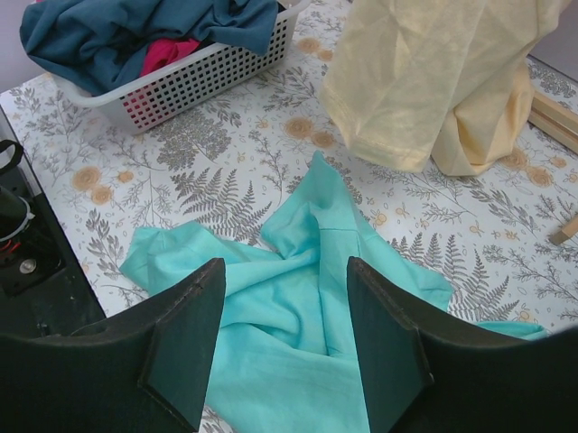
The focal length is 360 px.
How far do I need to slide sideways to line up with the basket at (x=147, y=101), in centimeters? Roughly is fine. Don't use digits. Left: eighteen centimetres
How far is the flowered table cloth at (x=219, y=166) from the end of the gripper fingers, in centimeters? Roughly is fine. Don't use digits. Thirty-six centimetres
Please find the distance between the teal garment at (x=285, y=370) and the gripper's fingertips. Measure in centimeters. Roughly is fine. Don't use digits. Twenty centimetres
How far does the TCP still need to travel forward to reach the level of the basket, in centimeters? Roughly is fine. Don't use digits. Thirty-three centimetres
